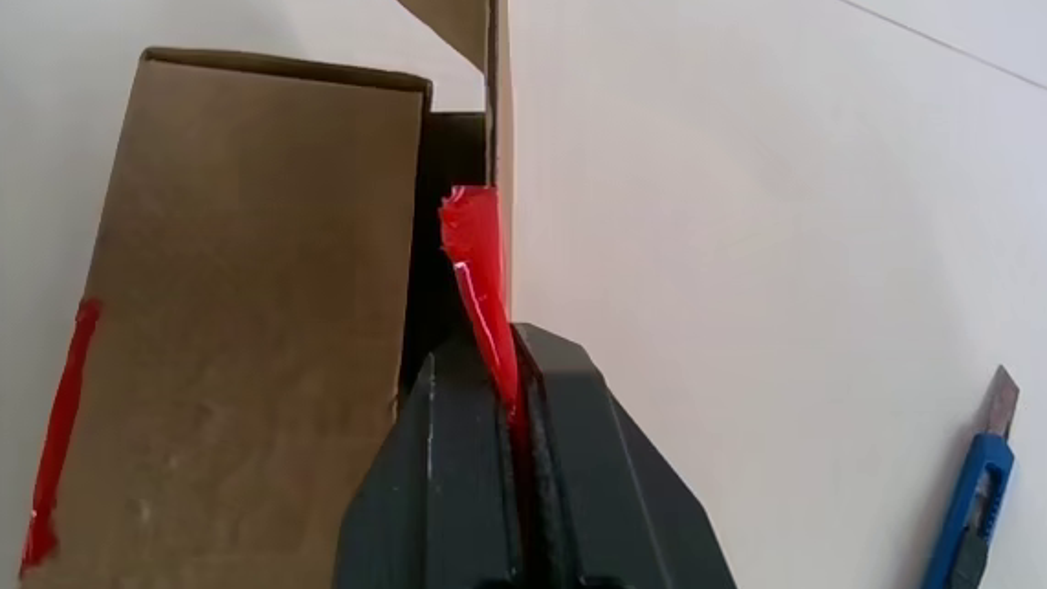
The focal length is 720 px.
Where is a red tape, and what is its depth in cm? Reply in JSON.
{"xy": [39, 538], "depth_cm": 9.9}
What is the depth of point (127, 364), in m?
0.116
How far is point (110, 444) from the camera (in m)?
0.105
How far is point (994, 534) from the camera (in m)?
0.211
